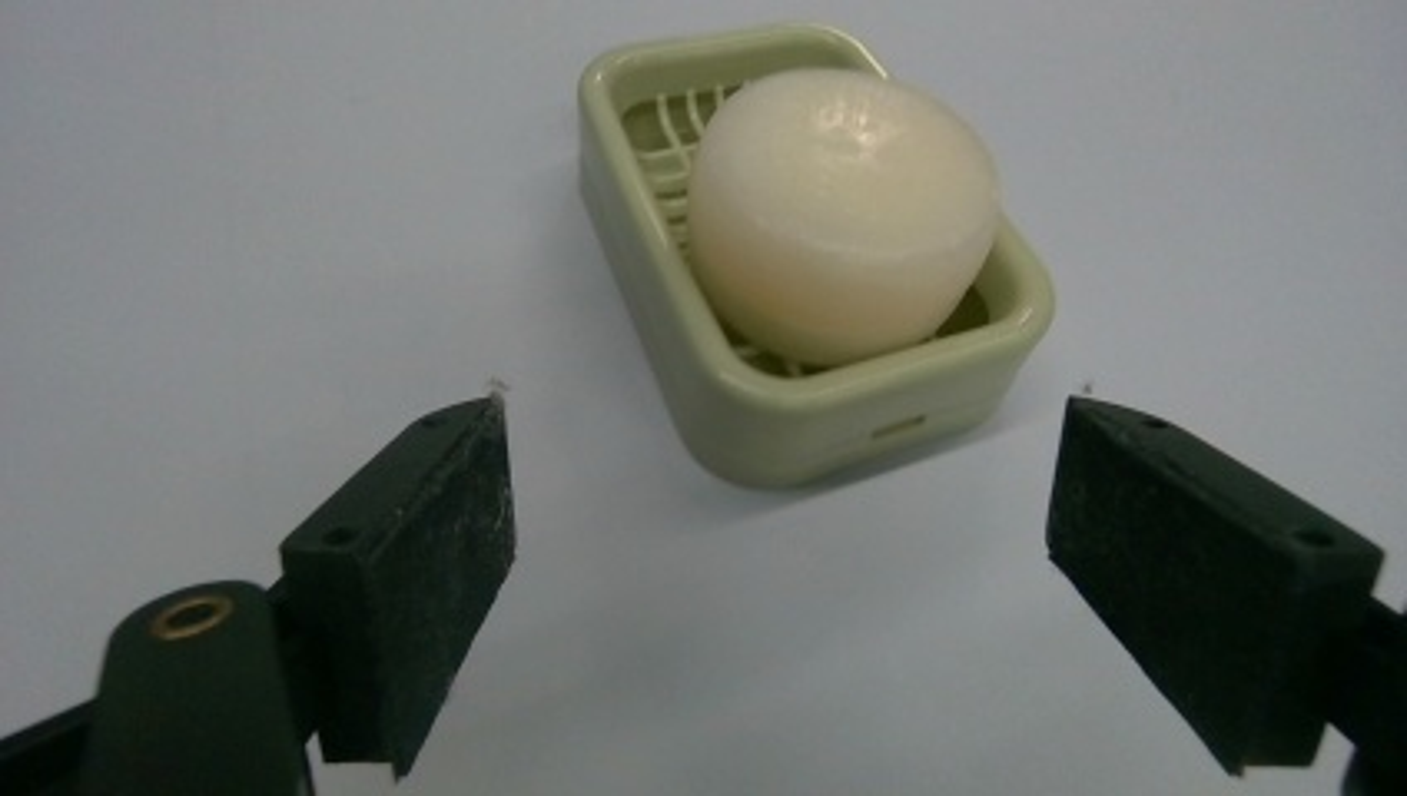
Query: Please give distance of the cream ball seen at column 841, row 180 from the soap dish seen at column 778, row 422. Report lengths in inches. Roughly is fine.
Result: approx. 2 inches
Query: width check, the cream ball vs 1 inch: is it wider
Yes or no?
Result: yes
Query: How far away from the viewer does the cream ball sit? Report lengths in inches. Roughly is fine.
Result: approx. 6 inches
